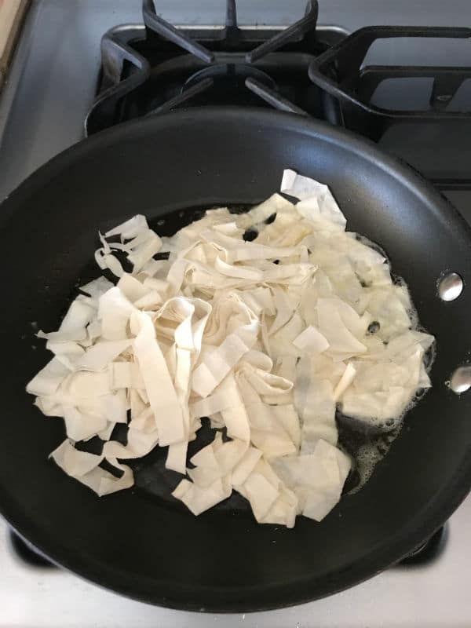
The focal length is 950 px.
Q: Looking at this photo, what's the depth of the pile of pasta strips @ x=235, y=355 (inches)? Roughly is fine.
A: Looks like 21 inches.
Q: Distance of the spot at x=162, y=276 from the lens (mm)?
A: 575 millimetres from the camera.
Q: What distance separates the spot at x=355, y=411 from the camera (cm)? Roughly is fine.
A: I'd say 53 centimetres.
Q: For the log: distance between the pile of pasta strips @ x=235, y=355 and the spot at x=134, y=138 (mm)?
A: Looks like 148 millimetres.
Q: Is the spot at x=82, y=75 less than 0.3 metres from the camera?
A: No.
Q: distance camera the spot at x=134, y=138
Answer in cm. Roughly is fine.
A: The depth is 57 centimetres.
